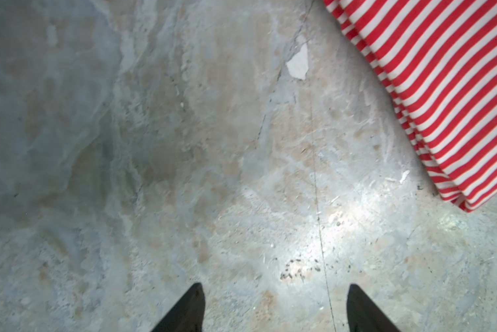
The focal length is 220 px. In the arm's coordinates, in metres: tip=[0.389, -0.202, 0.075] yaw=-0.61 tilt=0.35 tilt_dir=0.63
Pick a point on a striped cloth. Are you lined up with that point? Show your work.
Striped cloth: pixel (475, 39)
Spot straight below the gripper: (262, 226)
Offset right in the picture ≈ 0.133 m
Offset up in the picture ≈ 0.117 m
Picture right, in the arm's axes = (cos(yaw), sin(yaw)) = (cos(-0.61), sin(-0.61)) = (0.820, -0.573)
Picture up, in the arm's axes = (-sin(yaw), cos(yaw)) = (0.573, 0.820)
Move = offset right * picture right + offset up * picture up = 0.133 * (0.820, -0.573) + 0.117 * (0.573, 0.820) = (0.176, 0.020) m
Target = tip + move = (0.389, -0.202) + (0.176, 0.020) = (0.565, -0.182) m
Length of the move = sqrt(0.176^2 + 0.020^2) = 0.177 m
Lined up (within 0.02 m)? 0.177 >= 0.02, so no
